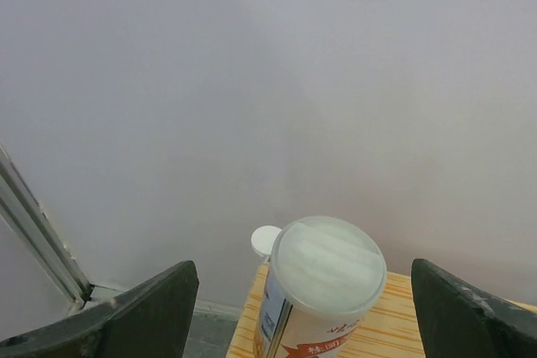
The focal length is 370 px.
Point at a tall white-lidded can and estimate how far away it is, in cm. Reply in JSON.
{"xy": [321, 296], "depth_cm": 19.8}
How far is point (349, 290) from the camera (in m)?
0.203
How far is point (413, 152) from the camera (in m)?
0.360
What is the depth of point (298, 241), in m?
0.216
